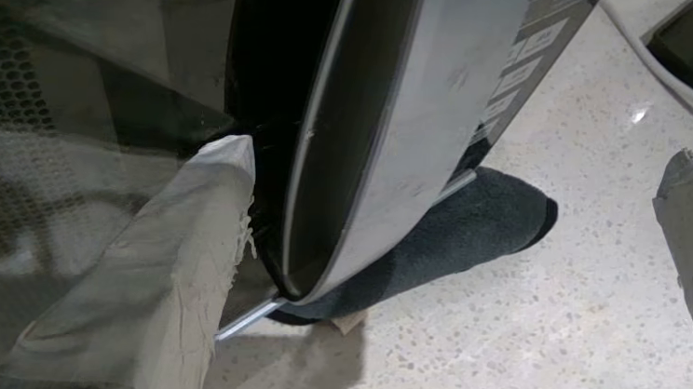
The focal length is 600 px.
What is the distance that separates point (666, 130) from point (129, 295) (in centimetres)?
39.2

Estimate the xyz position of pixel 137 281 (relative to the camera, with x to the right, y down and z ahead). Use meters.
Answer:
(-0.030, 0.012, 0.088)

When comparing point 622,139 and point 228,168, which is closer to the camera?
point 228,168

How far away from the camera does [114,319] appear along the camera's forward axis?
0.08 metres

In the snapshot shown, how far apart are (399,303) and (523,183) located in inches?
4.05

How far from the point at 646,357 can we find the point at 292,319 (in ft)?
0.61

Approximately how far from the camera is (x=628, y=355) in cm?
29.9

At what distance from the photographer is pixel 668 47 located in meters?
0.41

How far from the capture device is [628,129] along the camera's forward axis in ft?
1.24

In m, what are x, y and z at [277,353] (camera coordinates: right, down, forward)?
(-0.031, 0.073, 0.277)

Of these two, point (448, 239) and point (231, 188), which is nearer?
point (231, 188)

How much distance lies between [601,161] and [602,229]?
49 millimetres

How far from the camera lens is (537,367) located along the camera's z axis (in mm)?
290

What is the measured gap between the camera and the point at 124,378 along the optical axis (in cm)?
7.4

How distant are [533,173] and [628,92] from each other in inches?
4.36

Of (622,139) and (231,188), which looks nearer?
(231,188)

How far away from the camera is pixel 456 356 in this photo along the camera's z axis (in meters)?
0.29

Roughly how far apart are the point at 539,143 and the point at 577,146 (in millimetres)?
26

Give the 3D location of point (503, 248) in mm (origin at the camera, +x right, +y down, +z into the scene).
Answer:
(84, 29, 311)

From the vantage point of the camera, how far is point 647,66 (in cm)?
41.1

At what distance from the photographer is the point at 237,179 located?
0.393 feet
